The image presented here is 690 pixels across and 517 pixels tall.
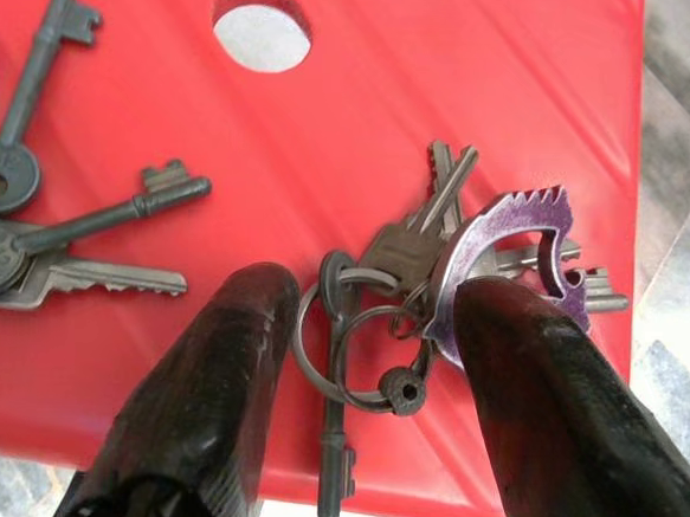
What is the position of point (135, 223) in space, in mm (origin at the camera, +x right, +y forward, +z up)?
(-53, 117, 9)

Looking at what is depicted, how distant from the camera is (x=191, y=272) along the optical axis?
117 mm

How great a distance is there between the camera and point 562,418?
0.194ft

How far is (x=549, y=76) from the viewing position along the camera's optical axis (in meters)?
0.16

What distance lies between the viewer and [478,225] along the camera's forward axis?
0.12 m

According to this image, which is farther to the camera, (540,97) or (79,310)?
(540,97)

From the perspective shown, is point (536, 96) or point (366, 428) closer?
point (366, 428)

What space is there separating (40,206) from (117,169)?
0.02 metres

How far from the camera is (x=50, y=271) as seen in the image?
4.12 inches

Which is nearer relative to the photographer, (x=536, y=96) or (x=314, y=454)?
(x=314, y=454)

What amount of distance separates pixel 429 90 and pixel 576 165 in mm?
53

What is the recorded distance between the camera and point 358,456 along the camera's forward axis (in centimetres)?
11.4

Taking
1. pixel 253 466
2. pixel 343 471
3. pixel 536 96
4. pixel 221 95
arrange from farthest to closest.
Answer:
1. pixel 536 96
2. pixel 221 95
3. pixel 343 471
4. pixel 253 466

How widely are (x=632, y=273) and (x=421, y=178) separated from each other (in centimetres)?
7.2

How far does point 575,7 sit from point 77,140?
0.17 metres

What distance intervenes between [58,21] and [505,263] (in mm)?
136

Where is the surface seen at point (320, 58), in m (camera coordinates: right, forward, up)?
(-0.008, 0.142, 0.060)

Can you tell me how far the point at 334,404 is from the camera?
0.353ft

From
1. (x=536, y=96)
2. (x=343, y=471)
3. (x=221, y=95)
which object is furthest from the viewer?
(x=536, y=96)

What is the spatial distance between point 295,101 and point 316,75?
0.44 inches

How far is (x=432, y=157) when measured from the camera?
14.0cm

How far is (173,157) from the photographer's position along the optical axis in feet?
0.41

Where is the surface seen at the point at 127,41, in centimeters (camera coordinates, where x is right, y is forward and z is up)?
(-6.0, 13.0, 6.0)
